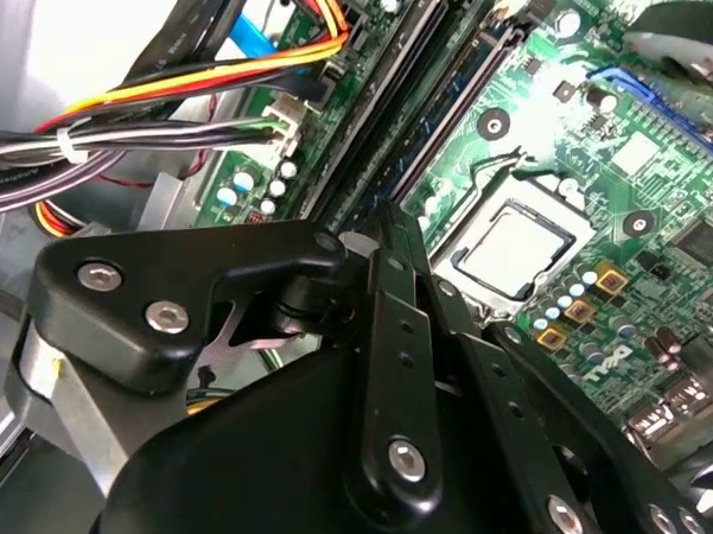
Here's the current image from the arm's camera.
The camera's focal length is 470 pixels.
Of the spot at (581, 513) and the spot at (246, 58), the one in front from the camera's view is the spot at (581, 513).
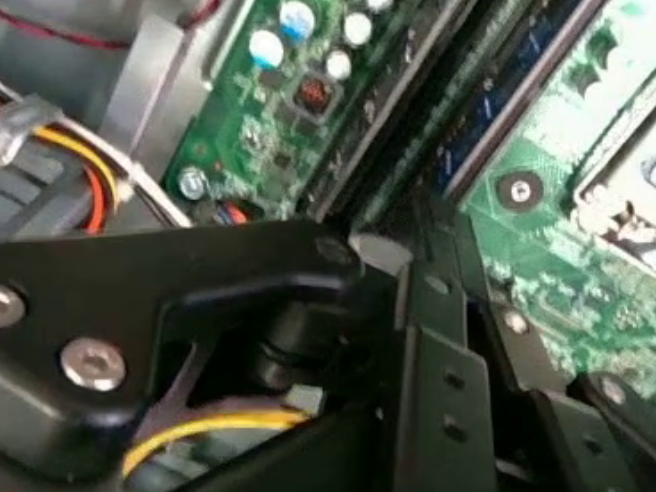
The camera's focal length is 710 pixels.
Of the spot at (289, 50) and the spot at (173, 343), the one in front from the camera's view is the spot at (173, 343).
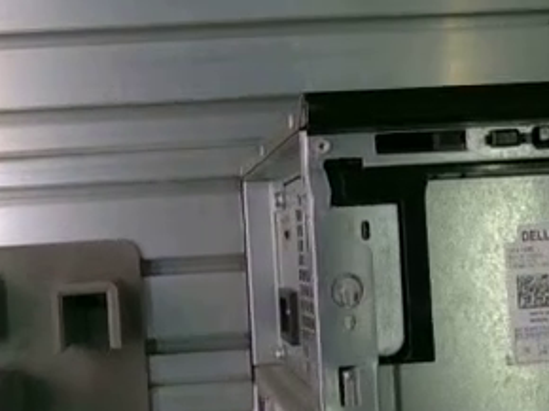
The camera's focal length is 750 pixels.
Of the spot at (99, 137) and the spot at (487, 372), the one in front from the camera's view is the spot at (487, 372).
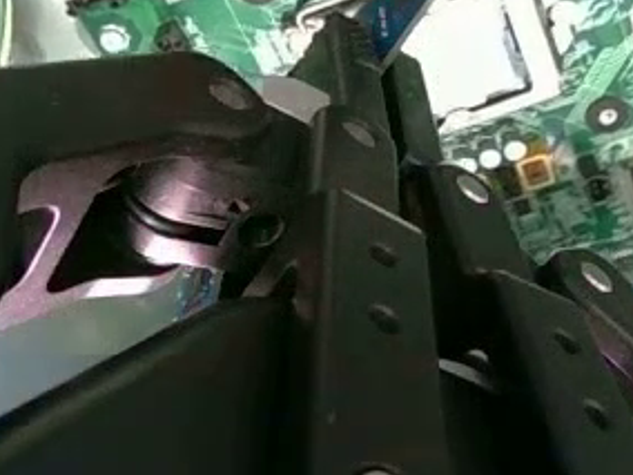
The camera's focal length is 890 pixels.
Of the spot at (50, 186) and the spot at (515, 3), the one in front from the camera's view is the spot at (50, 186).
